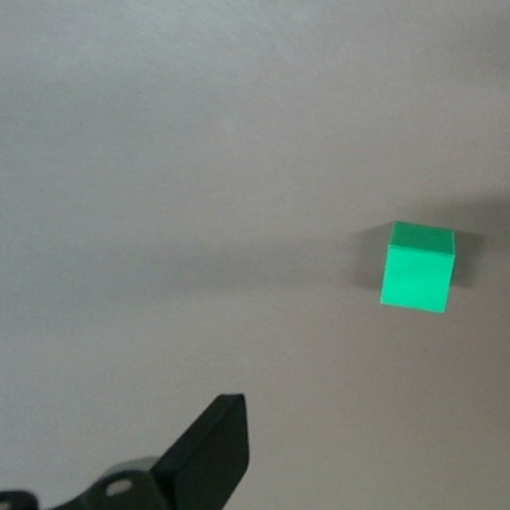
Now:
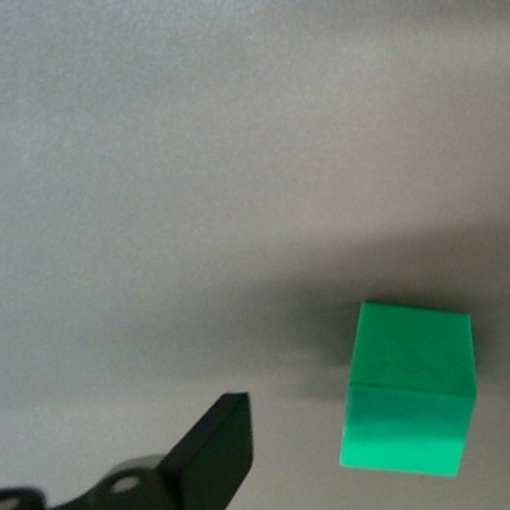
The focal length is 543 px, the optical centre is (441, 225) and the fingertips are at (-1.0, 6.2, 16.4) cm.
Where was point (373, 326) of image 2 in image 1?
[401, 229]
